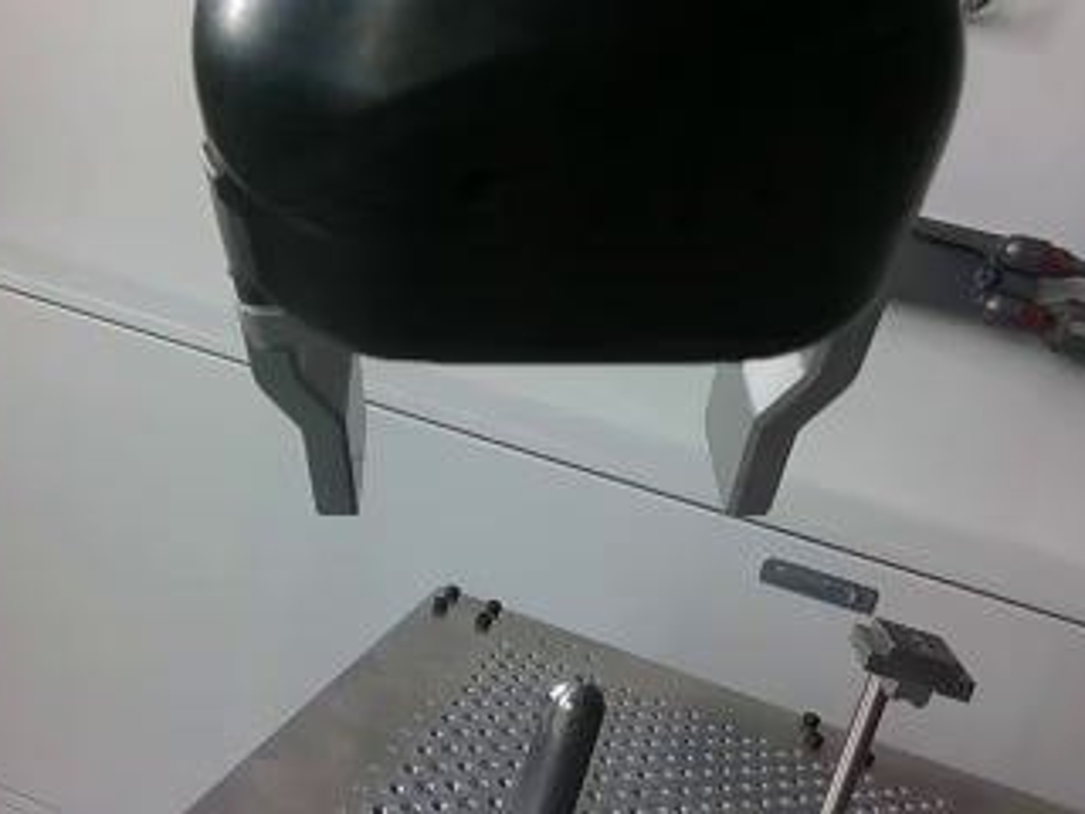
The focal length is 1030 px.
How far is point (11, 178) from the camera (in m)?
1.550
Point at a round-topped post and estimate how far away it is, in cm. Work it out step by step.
Pixel: (557, 747)
Opposite edges: (535, 741), (587, 757)
Apparent size = sqrt((587 - 535)**2 + (757 - 741)**2) = 54 px
Actual size ~ 1.0 cm
Depth = focal length * actual size / apparent size = 1030 * 1.0 / 54 = 19.1 cm
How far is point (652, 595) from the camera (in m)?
1.149
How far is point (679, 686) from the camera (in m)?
0.648
